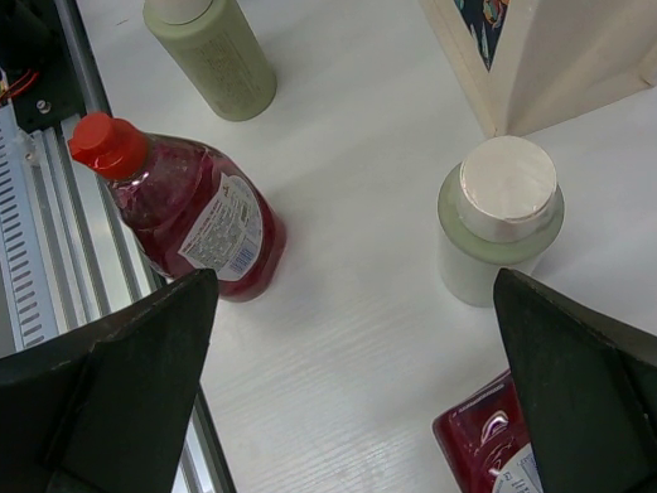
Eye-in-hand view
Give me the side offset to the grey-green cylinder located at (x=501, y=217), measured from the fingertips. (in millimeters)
71 millimeters to the right, approximately.
